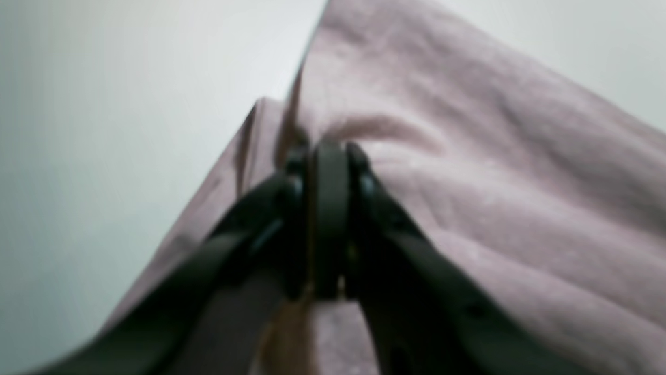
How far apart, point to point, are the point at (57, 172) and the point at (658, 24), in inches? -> Approximately 12.5 in.
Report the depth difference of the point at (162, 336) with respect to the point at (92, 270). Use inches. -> Approximately -2.4 in.
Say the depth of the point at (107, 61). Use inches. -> Approximately 5.4 in.
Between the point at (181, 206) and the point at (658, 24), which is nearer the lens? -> The point at (181, 206).
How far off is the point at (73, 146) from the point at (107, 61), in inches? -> Approximately 1.4 in.
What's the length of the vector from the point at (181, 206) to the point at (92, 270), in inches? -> Approximately 1.3 in.
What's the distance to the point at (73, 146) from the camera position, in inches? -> Approximately 4.9 in.
